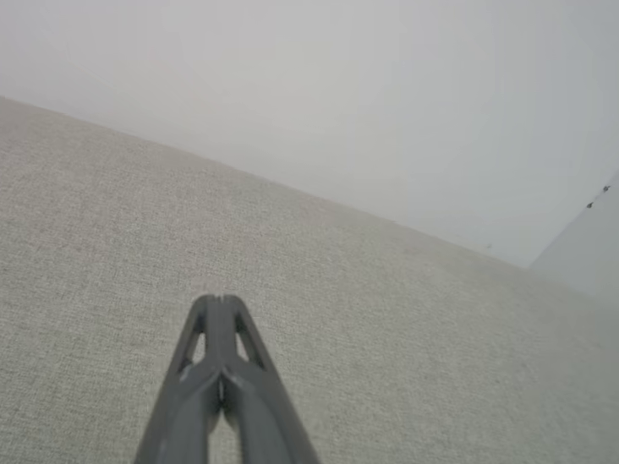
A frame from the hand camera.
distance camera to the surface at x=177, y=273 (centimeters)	26.5
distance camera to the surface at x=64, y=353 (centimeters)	18.5
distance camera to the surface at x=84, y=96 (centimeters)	56.0
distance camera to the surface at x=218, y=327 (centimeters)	8.8
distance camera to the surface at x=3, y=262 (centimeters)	21.0
